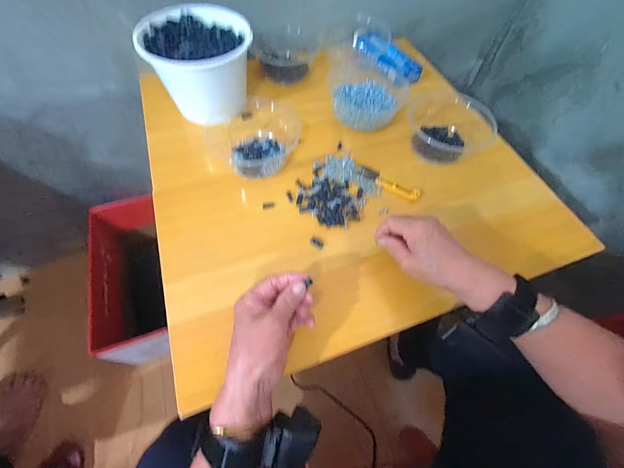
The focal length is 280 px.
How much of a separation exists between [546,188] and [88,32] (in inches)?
31.50

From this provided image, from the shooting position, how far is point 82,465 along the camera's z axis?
0.645m

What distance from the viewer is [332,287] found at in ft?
1.155

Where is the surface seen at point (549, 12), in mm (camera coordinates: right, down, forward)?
(553, -516, 652)

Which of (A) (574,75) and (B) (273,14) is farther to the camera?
(A) (574,75)

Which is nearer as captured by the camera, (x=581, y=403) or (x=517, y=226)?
(x=581, y=403)

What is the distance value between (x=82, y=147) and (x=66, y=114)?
82 mm

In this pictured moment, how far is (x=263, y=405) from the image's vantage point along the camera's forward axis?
0.257 m

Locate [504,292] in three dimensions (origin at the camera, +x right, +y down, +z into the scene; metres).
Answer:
(0.187, 0.058, 0.273)

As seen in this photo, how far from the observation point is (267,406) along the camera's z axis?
0.864 feet

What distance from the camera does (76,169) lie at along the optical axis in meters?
0.677

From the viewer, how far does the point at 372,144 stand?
503 millimetres

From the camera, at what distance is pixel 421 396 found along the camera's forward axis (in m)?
0.744

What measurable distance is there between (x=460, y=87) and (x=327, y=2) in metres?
0.584

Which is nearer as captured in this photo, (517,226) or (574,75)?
(517,226)

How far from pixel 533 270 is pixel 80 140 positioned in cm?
91.5

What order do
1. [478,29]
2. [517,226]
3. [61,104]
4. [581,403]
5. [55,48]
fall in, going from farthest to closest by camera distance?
[478,29], [61,104], [55,48], [517,226], [581,403]

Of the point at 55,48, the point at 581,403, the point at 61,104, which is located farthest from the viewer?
the point at 61,104

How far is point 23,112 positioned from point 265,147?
0.519 m

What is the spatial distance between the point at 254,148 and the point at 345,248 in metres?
0.228

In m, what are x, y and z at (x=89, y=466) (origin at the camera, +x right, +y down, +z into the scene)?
(-0.516, 0.538, 0.648)

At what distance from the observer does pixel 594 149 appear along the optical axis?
656 mm

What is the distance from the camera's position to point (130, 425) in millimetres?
710
